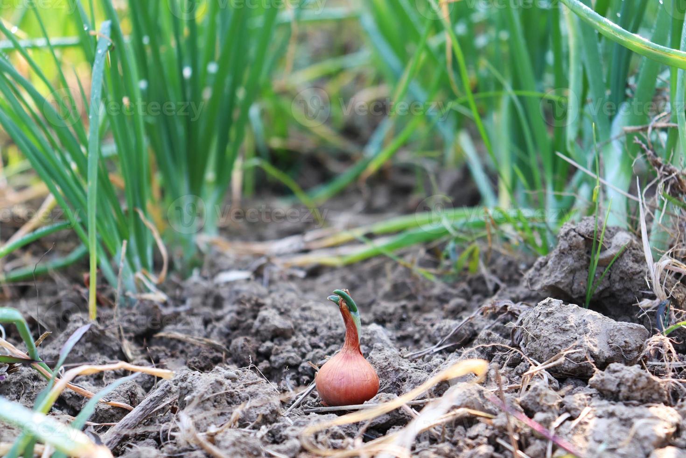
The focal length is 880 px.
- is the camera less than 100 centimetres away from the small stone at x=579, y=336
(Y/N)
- Y
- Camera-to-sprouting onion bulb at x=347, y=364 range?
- The sprouting onion bulb at x=347, y=364 sits 42 centimetres from the camera.
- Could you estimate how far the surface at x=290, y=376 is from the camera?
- The surface at x=290, y=376 has a depth from the camera of 47 centimetres.
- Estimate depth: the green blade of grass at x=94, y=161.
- The distance between the lens and the green blade of grass at x=94, y=161 is 47 centimetres.
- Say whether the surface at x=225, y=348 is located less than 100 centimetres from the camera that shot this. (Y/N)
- Y
